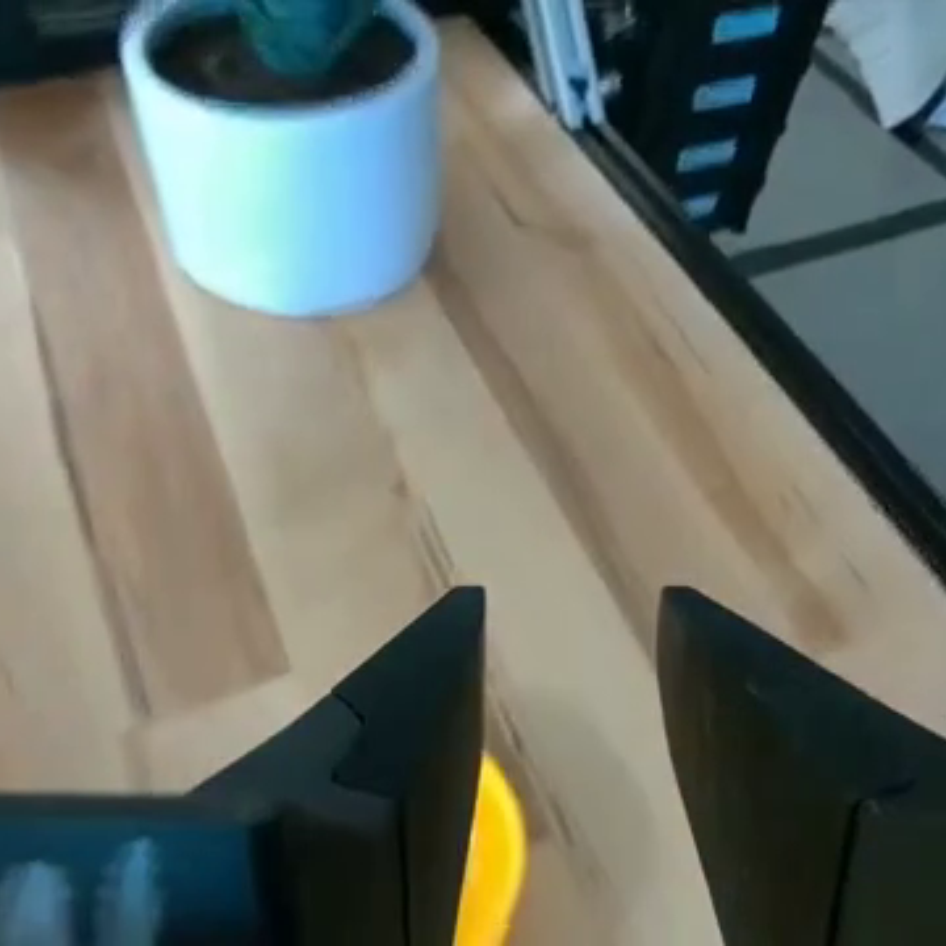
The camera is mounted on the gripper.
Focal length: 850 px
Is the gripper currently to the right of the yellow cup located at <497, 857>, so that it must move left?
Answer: Yep
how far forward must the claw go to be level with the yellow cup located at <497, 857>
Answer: 5.9 centimetres
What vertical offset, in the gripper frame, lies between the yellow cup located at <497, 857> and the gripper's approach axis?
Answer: Down 9.4 centimetres
